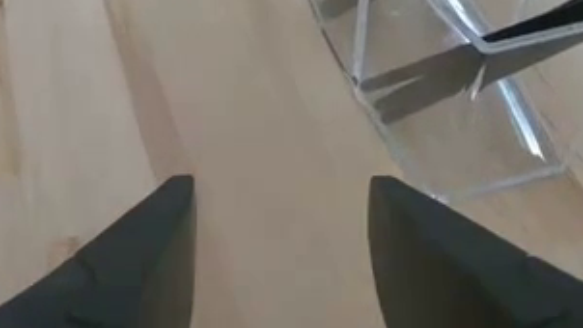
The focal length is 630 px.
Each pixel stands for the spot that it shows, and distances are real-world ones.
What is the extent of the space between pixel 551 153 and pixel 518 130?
0.045 feet

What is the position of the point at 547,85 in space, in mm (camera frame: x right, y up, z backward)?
(100, 31, -255)

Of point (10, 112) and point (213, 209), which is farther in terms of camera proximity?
point (10, 112)

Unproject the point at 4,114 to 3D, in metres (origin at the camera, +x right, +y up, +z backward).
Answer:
(-0.118, 0.020, -0.246)

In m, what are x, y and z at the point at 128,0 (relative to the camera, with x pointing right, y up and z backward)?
(-0.077, 0.076, -0.283)

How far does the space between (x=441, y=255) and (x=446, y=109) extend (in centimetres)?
17.5

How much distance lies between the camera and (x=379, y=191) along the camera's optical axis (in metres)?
0.105

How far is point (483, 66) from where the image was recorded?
20.3 cm

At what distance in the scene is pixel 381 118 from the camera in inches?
9.70

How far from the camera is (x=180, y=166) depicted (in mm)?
234

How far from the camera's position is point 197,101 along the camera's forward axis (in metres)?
0.250

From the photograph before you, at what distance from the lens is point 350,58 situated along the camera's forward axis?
261 millimetres

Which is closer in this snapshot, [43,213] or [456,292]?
[456,292]

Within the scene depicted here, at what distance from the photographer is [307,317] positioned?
0.204 meters

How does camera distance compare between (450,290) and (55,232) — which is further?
(55,232)

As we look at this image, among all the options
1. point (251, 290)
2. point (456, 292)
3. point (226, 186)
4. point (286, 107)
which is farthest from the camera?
point (286, 107)

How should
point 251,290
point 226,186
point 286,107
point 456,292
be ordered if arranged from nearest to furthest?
point 456,292 < point 251,290 < point 226,186 < point 286,107

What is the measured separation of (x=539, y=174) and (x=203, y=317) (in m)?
0.127

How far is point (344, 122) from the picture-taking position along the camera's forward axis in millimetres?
245

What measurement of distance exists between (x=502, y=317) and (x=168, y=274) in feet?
0.124

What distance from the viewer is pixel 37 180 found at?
0.754 feet

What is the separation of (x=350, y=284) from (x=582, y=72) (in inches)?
5.21

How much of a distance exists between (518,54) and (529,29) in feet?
0.037
